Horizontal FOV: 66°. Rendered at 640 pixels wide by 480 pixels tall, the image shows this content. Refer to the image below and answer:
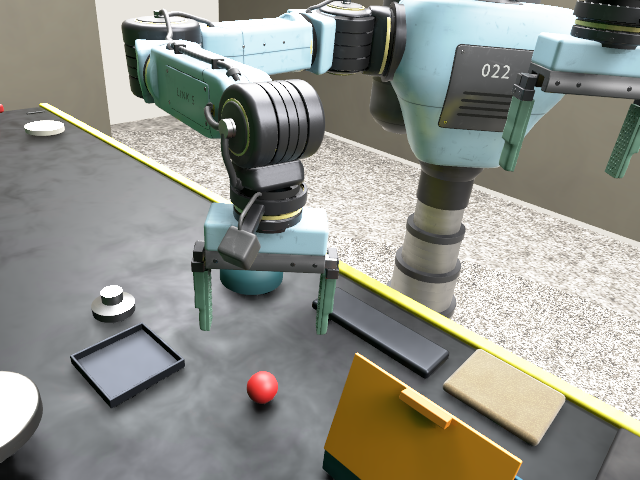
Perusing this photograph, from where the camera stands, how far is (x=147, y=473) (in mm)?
482

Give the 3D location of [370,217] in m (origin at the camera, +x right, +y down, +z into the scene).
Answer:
(0.294, -0.131, 2.878)

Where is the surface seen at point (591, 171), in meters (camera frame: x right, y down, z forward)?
(1.622, -0.409, 2.953)

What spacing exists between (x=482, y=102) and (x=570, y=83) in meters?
0.35

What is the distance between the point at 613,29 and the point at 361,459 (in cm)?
44.6

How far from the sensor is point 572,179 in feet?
9.97

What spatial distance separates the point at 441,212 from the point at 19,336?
0.73 m

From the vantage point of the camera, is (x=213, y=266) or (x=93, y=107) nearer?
(x=213, y=266)

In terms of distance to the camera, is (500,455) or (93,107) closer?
(500,455)

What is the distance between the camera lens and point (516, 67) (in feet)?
2.56

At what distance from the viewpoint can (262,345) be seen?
0.66 metres

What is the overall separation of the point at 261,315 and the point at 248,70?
371 mm

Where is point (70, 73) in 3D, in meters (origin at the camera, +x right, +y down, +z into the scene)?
(-1.604, -1.070, 3.178)

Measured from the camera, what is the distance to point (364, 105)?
3911 mm

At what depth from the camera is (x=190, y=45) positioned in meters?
0.56

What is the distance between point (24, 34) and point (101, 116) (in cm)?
67.2

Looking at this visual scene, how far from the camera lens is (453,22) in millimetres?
752

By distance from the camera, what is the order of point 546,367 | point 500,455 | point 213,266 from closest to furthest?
point 500,455, point 213,266, point 546,367

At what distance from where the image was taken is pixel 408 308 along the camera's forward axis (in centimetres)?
75.1

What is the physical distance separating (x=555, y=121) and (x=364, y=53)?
2.61 metres

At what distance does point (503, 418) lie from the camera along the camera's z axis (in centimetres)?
56.5

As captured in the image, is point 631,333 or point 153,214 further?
point 631,333

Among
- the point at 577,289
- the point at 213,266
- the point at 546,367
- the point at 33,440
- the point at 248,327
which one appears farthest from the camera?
the point at 577,289
